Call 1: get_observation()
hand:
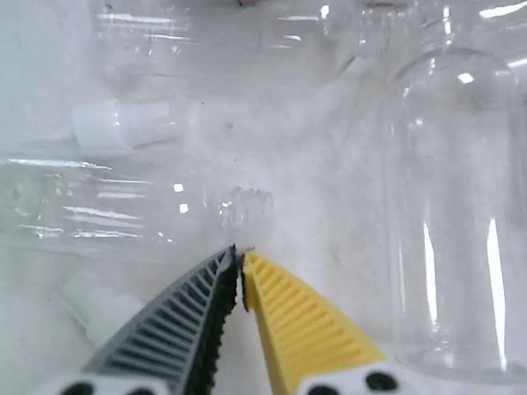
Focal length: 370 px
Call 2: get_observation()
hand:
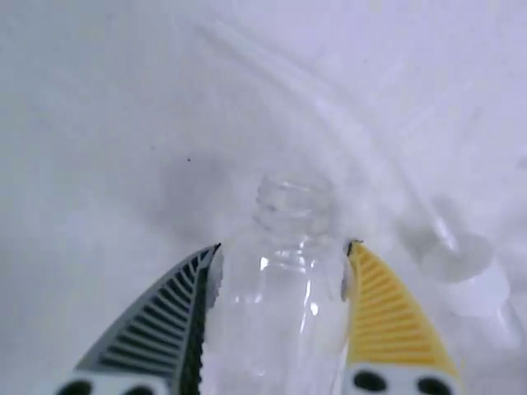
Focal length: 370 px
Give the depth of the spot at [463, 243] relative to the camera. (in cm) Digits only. 13.4
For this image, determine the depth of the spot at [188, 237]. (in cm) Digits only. 13.2
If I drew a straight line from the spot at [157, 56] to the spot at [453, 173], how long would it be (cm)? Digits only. 10.7
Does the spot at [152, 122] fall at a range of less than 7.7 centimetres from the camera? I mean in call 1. no
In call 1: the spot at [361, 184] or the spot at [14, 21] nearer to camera spot at [361, 184]
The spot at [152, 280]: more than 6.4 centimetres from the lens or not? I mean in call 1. yes
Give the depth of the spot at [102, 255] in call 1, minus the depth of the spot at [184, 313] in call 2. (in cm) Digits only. 6.1
